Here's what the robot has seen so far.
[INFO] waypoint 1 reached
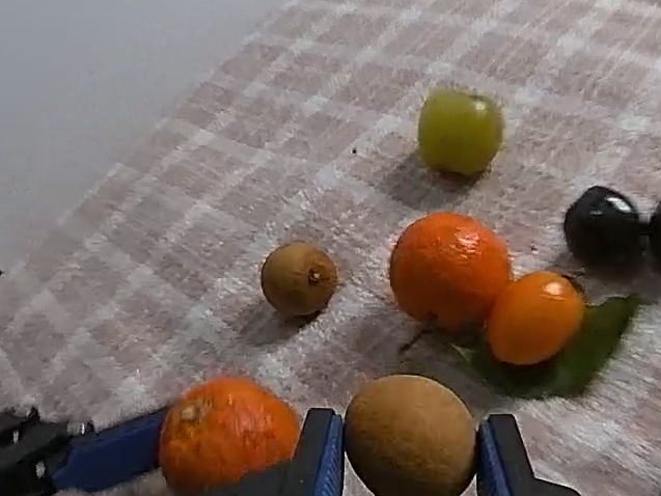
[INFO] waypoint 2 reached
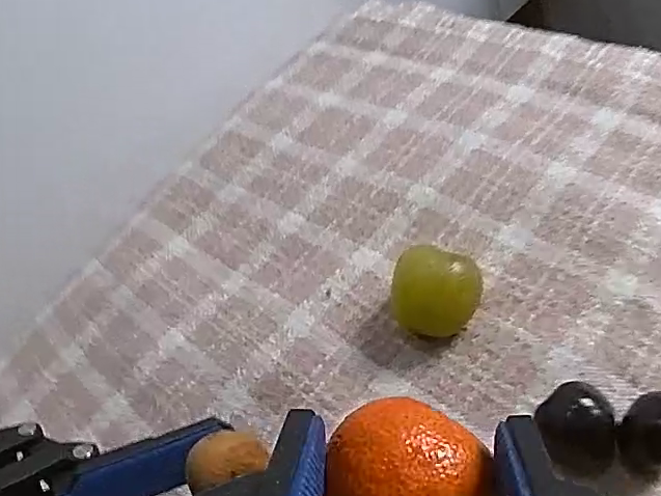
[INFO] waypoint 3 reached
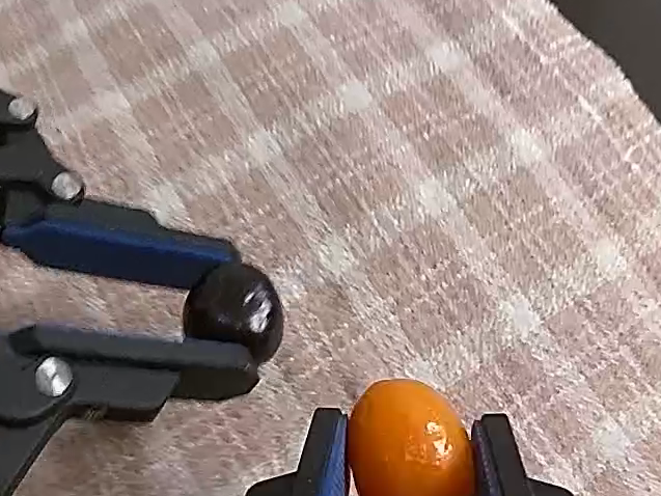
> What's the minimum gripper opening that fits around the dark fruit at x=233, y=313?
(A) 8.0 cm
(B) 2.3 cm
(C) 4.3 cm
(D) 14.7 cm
B
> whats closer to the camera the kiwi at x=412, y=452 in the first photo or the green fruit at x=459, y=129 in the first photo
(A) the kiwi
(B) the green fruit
A
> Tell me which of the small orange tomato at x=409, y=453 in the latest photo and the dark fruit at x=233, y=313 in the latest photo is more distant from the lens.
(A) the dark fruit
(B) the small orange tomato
A
